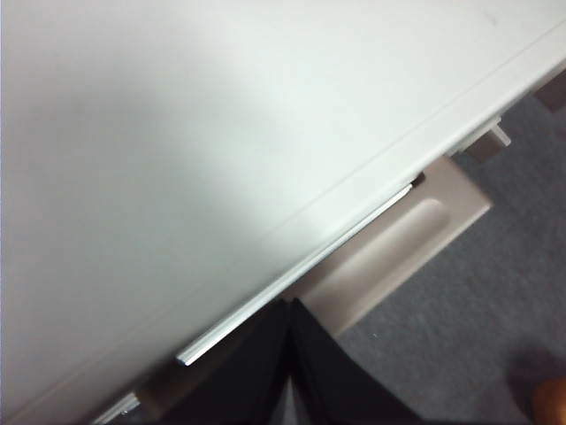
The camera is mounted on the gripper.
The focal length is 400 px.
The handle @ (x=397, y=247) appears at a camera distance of 5 inches.
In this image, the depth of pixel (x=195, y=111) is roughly 4 inches.
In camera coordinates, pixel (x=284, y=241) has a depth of 4 inches.
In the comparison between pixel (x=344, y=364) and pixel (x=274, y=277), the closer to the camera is pixel (x=344, y=364).
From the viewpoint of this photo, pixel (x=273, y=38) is 4 inches away.
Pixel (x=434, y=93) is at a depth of 5 inches.
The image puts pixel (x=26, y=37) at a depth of 4 inches.
